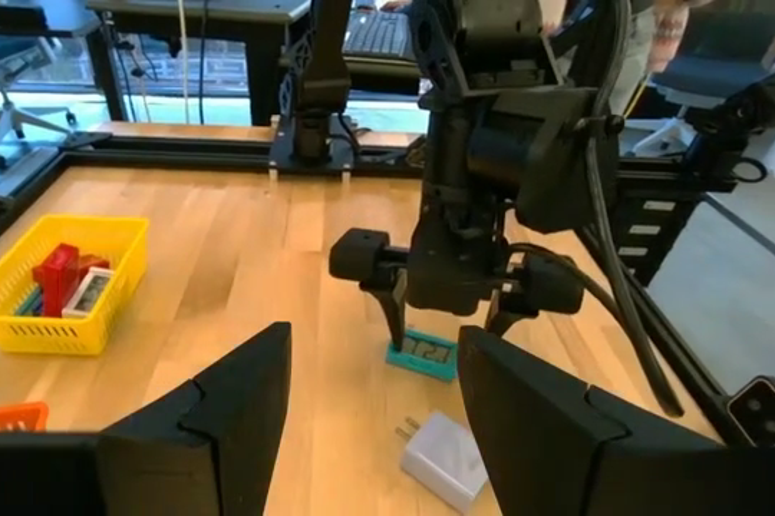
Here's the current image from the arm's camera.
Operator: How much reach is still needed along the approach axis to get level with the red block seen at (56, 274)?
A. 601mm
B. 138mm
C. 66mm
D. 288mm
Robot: D. 288mm
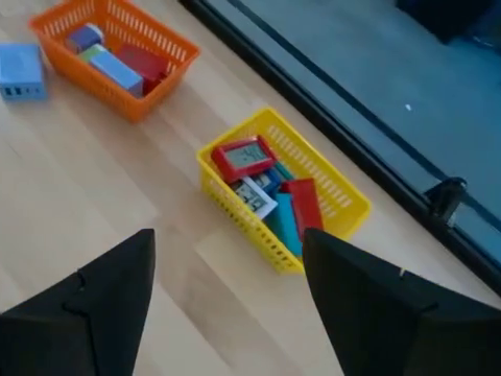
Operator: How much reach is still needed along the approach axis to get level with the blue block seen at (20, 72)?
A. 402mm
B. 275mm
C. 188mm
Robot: B. 275mm
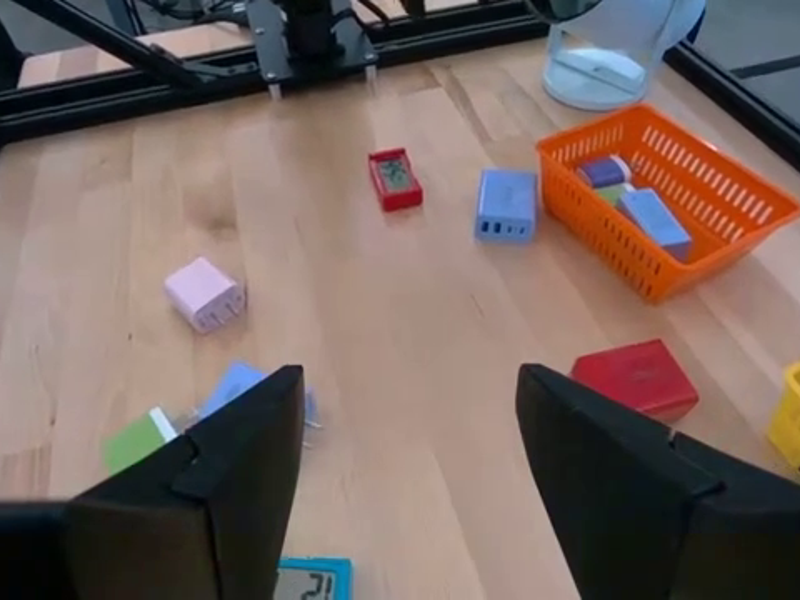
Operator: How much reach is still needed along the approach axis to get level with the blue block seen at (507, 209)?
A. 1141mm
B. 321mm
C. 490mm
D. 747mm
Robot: B. 321mm
